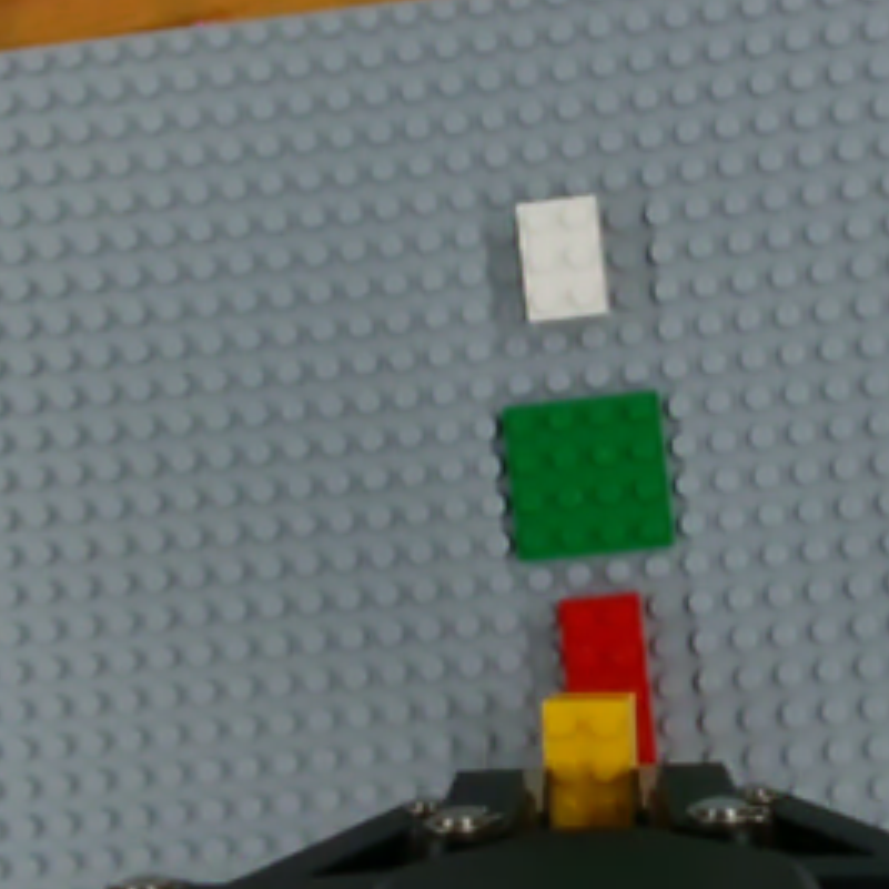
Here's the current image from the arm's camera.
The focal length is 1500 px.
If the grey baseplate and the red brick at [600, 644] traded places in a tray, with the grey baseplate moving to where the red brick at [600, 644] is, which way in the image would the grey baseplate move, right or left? right
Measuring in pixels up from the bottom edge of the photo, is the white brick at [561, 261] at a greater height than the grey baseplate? yes
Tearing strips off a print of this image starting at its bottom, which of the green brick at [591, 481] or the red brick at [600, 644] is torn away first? the red brick
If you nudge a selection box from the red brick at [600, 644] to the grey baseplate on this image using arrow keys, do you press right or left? left
